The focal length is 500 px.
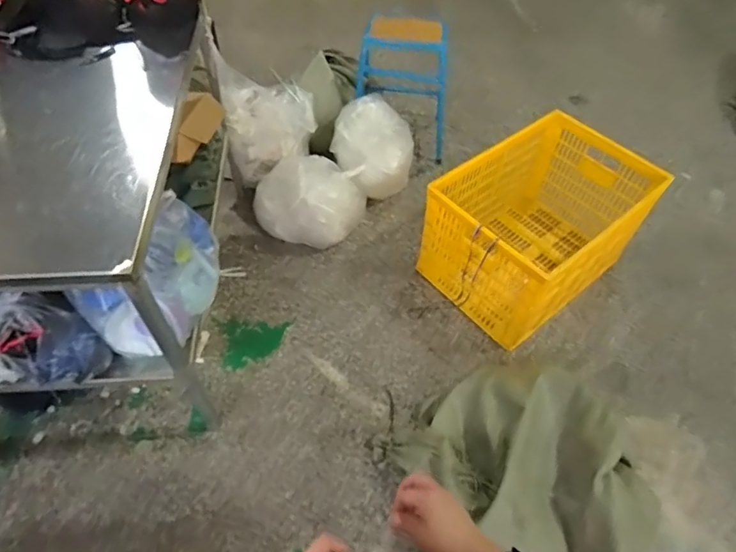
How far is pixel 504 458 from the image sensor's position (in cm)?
124.3

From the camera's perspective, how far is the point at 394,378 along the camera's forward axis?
5.273 feet

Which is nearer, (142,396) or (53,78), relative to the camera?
(53,78)

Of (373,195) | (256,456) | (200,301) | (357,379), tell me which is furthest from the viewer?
(373,195)

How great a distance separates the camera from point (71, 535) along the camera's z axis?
1.295 meters

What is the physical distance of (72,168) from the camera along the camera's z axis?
1032 mm

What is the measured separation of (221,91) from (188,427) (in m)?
1.094

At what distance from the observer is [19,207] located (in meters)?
1.034

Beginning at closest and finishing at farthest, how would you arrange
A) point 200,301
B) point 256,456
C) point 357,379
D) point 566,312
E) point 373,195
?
point 200,301, point 256,456, point 357,379, point 566,312, point 373,195

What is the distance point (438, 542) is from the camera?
0.512 meters

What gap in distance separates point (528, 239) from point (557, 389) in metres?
0.839

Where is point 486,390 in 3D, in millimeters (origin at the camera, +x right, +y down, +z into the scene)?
(330, 317, 1379)

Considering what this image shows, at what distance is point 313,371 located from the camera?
63.21 inches

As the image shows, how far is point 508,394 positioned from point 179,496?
94.4cm

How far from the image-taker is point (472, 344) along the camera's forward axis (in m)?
1.701

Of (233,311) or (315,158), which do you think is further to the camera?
(315,158)

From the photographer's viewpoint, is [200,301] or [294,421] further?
[294,421]

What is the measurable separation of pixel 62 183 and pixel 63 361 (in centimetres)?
38.2

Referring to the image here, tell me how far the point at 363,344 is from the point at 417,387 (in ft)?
0.775

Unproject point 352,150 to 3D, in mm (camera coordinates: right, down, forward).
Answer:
(-58, -489, 1932)

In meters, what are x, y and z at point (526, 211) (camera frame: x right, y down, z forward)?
(0.673, -0.275, 2.101)

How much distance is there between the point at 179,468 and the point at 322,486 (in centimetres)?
41.0

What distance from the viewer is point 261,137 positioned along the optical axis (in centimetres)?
192.6
